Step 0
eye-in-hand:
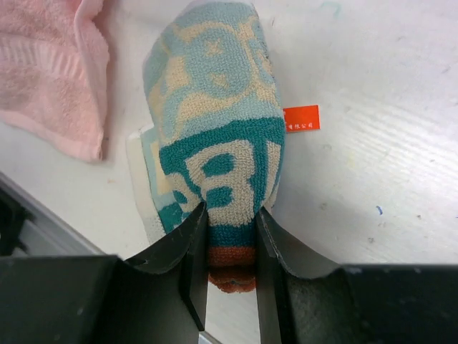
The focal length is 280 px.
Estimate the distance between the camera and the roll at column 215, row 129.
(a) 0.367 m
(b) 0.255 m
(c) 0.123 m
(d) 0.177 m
(c) 0.123 m
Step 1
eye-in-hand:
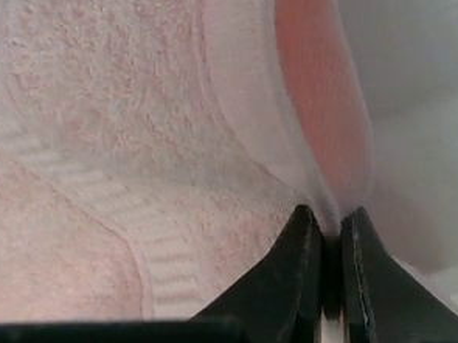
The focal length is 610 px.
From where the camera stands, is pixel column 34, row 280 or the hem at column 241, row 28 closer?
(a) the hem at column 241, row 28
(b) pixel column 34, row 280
(a) the hem at column 241, row 28
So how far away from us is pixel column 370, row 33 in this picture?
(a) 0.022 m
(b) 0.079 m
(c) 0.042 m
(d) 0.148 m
(d) 0.148 m
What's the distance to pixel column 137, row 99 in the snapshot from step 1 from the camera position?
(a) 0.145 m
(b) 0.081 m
(a) 0.145 m
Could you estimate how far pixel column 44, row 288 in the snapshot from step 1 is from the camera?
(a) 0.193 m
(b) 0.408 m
(a) 0.193 m
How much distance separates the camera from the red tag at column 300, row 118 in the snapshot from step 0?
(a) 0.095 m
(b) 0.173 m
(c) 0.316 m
(b) 0.173 m
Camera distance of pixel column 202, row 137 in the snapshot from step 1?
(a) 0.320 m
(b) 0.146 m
(b) 0.146 m
